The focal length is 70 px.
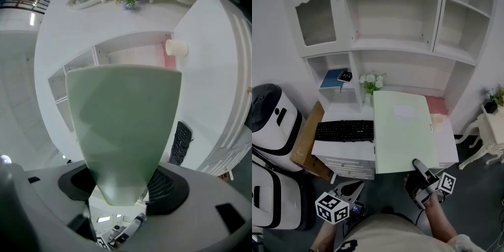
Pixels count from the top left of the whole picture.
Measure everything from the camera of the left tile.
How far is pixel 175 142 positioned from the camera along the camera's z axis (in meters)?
0.47

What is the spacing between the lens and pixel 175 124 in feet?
1.72

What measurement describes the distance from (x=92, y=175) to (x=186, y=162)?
0.51 meters

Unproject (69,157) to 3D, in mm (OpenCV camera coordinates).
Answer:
(-1870, 1072, 2010)

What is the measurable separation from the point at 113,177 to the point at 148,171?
0.03 m

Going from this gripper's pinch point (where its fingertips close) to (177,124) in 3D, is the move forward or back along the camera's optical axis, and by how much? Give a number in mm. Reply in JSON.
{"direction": "forward", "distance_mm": 317}

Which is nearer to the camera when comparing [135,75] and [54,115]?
[135,75]

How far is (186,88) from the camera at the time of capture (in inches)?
12.40

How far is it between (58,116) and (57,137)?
0.84 m

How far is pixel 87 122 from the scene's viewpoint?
36mm

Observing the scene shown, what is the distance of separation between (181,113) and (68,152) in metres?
2.61

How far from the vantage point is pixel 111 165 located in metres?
0.05

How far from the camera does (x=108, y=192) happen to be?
0.256 feet

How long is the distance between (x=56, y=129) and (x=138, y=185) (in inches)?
77.80

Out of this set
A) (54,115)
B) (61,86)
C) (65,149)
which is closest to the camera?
(61,86)

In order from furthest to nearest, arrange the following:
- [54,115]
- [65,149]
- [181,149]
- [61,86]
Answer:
[65,149] → [54,115] → [61,86] → [181,149]

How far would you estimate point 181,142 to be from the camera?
15.45 inches

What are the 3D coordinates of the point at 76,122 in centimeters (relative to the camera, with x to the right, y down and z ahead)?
(-2.8, -0.2, 3.6)

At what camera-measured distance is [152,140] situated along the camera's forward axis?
0.139 ft

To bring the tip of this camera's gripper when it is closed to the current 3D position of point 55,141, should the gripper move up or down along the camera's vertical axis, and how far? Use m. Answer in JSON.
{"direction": "down", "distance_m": 0.434}

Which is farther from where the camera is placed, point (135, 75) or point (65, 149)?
point (65, 149)

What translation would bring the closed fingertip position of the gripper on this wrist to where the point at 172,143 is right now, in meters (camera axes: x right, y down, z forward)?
(0.420, 0.099, 0.492)

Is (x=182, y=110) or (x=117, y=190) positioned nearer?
(x=117, y=190)

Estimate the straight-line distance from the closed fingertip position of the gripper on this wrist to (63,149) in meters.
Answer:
2.64

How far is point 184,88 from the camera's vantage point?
32.7cm

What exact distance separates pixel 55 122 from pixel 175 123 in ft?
6.35

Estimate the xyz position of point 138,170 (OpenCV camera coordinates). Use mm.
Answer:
(10, 36, 56)
